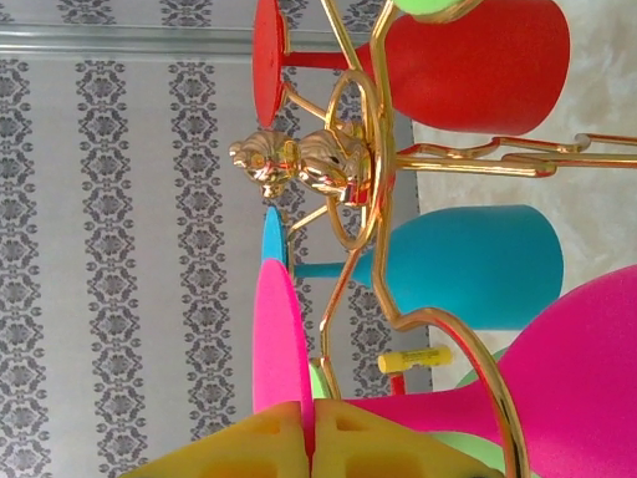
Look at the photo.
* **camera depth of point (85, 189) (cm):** 72
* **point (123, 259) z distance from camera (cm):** 73
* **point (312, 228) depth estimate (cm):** 81
